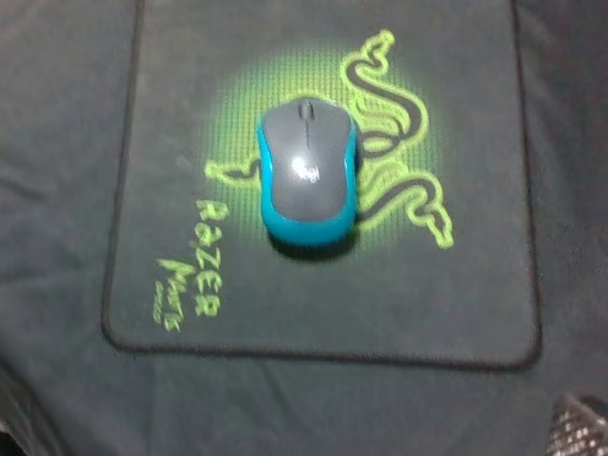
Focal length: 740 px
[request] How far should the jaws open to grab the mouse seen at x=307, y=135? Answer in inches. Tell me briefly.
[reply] roughly 2.1in
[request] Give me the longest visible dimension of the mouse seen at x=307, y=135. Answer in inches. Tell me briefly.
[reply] That's around 3.6in.
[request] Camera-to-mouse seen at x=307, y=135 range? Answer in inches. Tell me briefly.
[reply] 16.6in, roughly.
